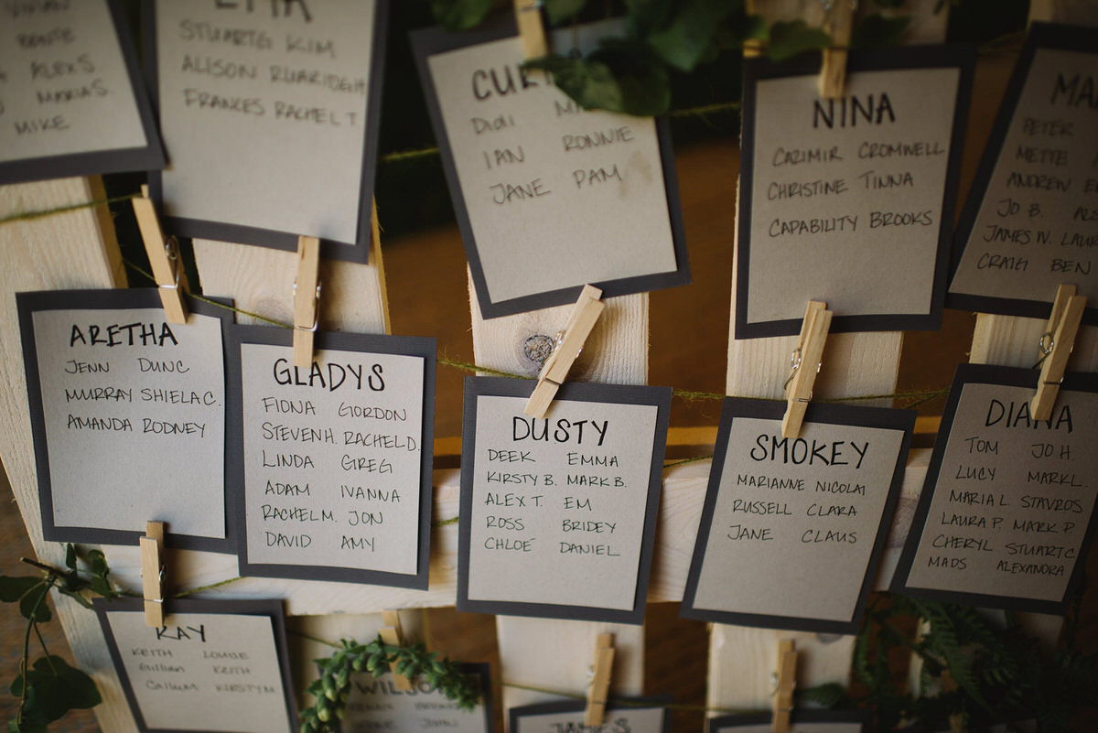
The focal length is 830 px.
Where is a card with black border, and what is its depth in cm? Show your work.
Pixel: (548, 176)
Endpoints: (434, 28), (638, 292)
Apparent span = sqrt((638 - 434)^2 + (292 - 28)^2) = 334 px
True span: about 15.5 cm
Distance = focal length * true span / apparent span = 830 * 15.5 / 334 = 38.5 cm
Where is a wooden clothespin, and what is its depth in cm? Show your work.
Pixel: (805, 367)
Endpoints: (787, 436), (820, 302)
Apparent span = sqrt((820 - 787)^2 + (436 - 302)^2) = 138 px
True span: about 6.9 cm
Distance = focal length * true span / apparent span = 830 * 6.9 / 138 = 41.5 cm
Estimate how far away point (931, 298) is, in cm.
41.0
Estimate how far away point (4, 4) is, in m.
0.372
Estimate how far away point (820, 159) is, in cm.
38.7
